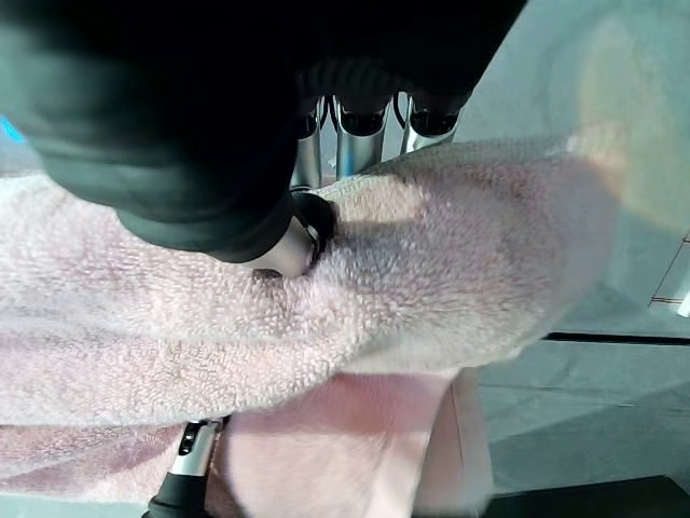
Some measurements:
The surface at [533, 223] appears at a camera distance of 4.5 in.
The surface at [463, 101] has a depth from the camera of 3.8 in.
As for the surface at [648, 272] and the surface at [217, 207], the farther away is the surface at [648, 272].
